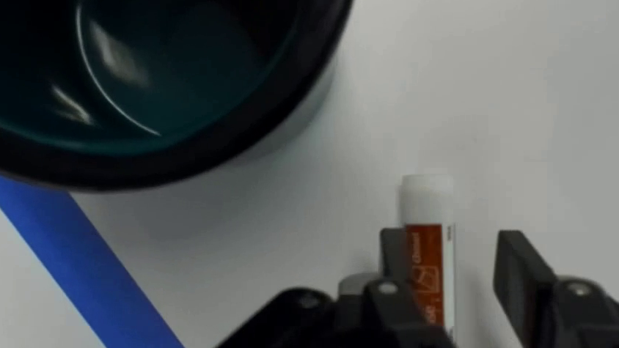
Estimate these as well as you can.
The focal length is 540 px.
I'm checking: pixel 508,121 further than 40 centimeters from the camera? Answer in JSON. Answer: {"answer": false}
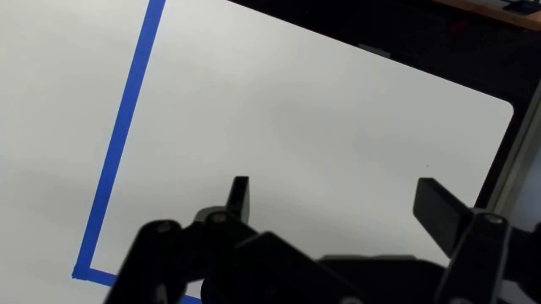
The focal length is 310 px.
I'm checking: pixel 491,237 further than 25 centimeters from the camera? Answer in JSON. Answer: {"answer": false}
